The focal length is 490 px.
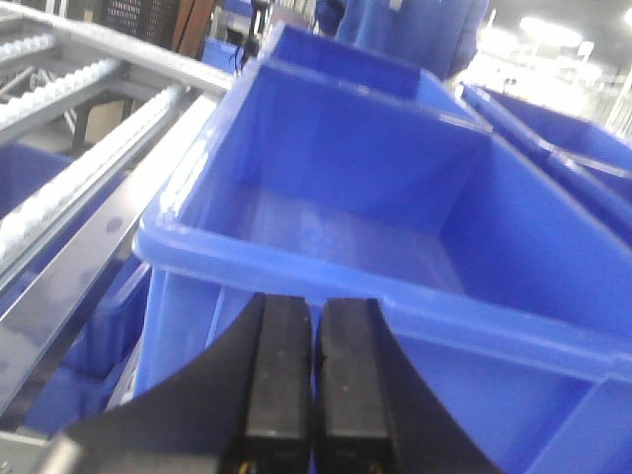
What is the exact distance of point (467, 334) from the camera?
8.62 inches

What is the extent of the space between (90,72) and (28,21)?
232 mm

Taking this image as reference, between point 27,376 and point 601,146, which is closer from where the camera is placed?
point 27,376

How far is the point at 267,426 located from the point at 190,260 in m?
0.150

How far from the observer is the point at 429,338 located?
0.727ft

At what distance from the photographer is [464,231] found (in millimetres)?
668

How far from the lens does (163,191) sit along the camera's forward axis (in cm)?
25.8

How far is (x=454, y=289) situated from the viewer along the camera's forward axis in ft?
1.986

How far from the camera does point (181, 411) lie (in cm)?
7.1

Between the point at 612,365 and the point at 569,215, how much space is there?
244 millimetres

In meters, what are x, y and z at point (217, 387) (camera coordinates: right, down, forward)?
(-0.014, 0.028, 0.079)

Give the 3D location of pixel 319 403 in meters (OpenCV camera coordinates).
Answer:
(0.002, 0.032, 0.084)

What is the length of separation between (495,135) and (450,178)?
0.263 ft

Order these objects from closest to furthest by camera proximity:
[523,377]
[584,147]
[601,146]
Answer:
[523,377], [601,146], [584,147]

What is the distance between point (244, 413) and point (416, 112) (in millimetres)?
557

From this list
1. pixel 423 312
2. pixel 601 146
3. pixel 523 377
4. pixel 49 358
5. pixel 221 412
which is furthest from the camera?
pixel 601 146

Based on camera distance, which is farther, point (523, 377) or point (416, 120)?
point (416, 120)

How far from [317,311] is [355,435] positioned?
161 millimetres

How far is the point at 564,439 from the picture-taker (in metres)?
0.276

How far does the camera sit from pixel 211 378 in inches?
3.24

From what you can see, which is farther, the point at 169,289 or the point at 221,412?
the point at 169,289

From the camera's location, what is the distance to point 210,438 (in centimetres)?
6.4

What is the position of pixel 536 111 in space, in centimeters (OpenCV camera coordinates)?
(47.8, -21.7, 101.8)
